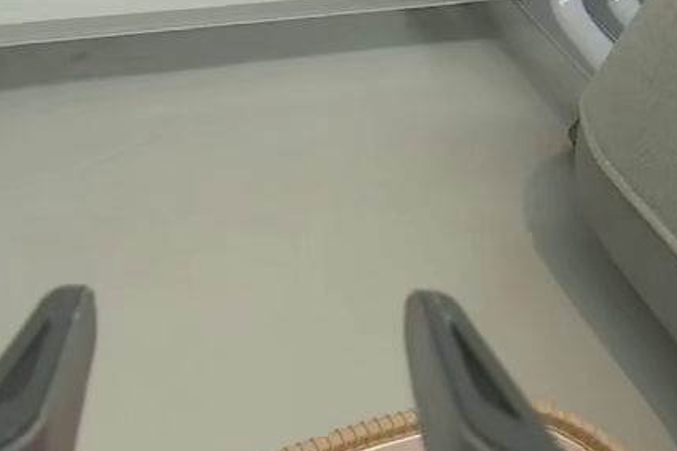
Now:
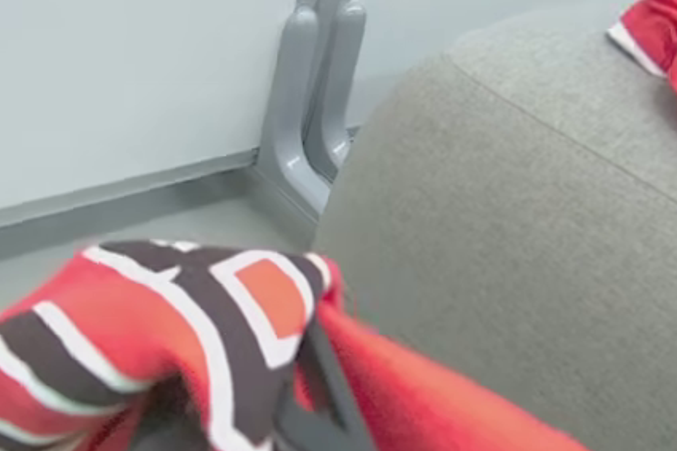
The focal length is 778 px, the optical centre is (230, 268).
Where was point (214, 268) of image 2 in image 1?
moved
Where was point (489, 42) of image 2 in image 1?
out of view
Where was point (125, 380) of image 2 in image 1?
moved
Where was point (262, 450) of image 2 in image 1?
moved
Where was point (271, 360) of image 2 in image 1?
moved
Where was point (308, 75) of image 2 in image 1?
out of view
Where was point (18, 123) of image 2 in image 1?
out of view
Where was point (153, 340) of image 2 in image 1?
moved
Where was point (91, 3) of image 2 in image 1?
out of view
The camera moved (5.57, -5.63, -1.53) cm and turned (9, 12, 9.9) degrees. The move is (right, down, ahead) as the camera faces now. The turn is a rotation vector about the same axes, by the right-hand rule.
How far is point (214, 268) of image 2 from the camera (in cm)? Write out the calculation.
Same point in image 1: it moved, so can't triangulate
Depth ≈ 8.9 cm
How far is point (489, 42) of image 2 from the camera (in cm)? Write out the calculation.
Same point in image 1: out of view, so can't triangulate
Depth ≈ 52.1 cm
